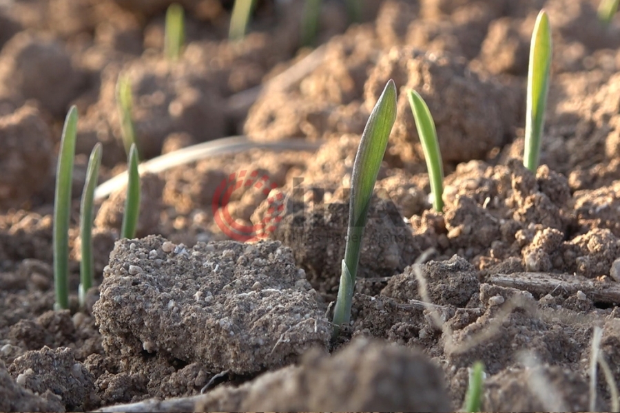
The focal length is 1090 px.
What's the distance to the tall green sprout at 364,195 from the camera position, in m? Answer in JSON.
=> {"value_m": 0.224}
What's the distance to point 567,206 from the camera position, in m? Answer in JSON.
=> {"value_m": 0.267}
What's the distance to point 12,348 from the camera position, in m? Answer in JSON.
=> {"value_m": 0.253}
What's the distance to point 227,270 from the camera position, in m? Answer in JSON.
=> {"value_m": 0.238}
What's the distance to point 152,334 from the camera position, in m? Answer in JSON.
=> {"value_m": 0.226}
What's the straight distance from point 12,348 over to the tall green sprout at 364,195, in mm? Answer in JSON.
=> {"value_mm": 92}
